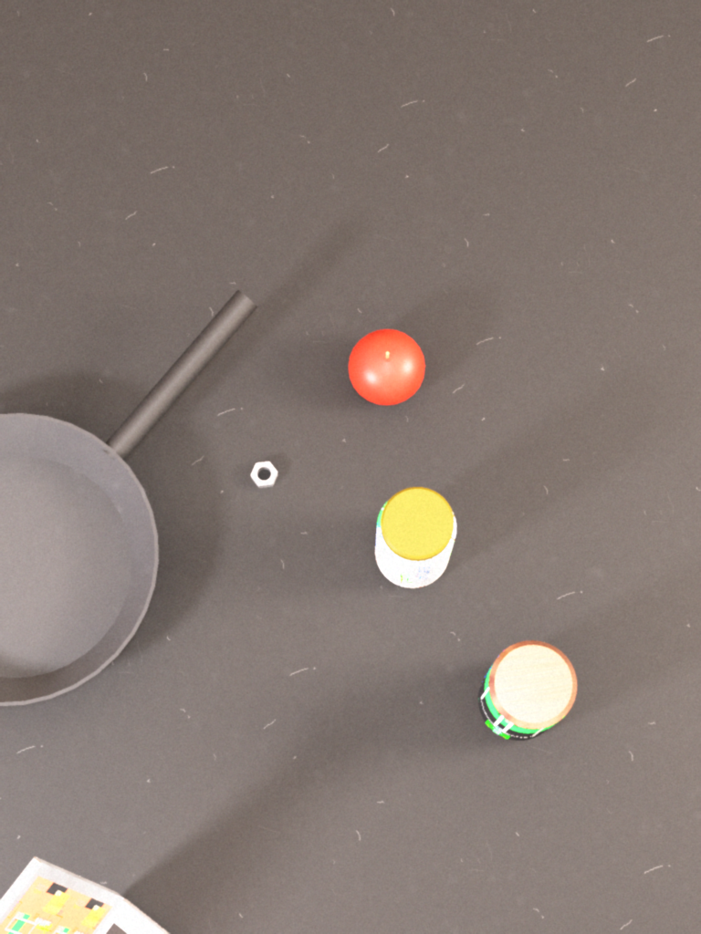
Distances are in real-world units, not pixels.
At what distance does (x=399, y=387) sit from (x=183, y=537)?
0.219m

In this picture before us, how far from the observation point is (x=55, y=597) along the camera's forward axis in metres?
1.410

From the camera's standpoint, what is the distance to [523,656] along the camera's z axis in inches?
50.40

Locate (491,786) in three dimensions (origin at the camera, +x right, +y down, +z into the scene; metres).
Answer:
(0.114, 0.258, 1.378)

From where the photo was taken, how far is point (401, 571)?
134.7 centimetres

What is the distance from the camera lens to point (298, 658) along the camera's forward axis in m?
1.402

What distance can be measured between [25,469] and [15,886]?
389 millimetres

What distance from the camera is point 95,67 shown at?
5.008ft

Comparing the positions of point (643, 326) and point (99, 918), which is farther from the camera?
point (643, 326)

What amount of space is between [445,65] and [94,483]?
1.600ft

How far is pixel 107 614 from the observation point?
1407 mm

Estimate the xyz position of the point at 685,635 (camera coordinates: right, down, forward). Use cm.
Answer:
(27.5, 13.9, 140.6)

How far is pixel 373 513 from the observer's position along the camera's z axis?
1430 millimetres

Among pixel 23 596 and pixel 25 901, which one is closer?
pixel 25 901

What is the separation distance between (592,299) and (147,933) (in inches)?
25.34

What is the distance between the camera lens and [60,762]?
1.383 meters
